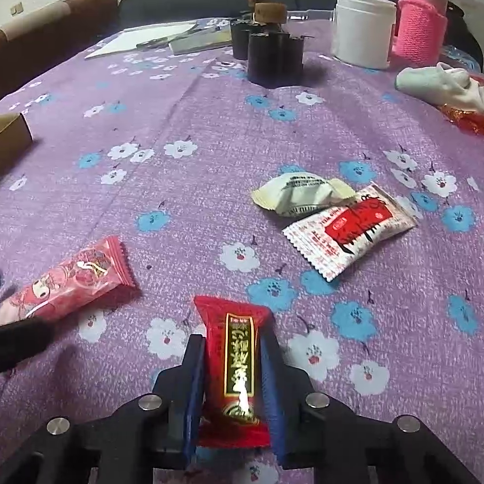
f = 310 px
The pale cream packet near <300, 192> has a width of 2.4 centimeters.
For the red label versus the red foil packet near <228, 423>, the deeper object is the red label.
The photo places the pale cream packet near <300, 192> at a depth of 15.7 centimeters.
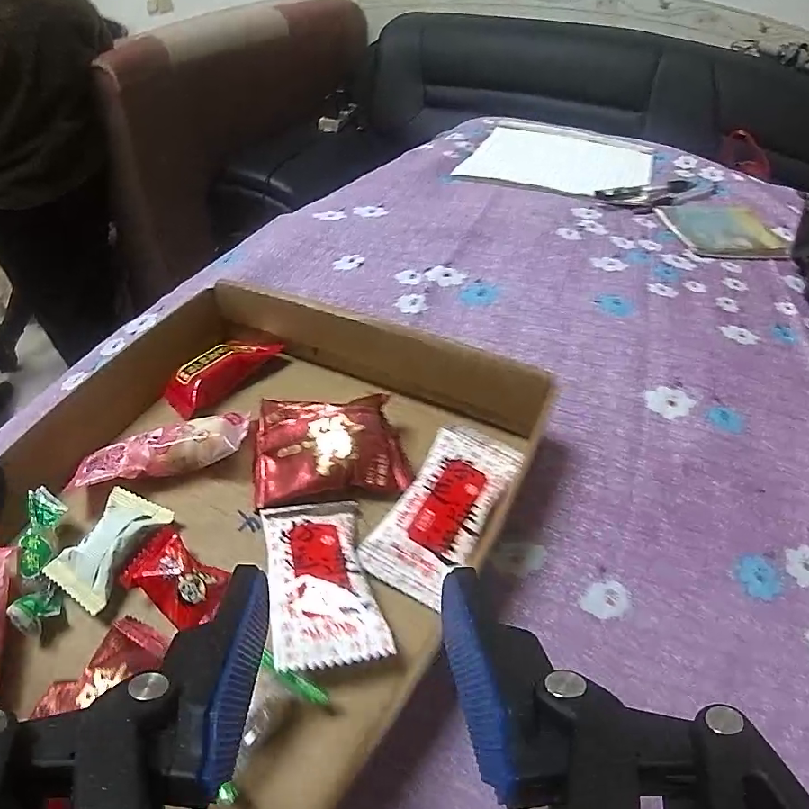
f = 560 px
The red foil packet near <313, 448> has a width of 3.8 centimeters.
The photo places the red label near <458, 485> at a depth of 21.3 centimeters.
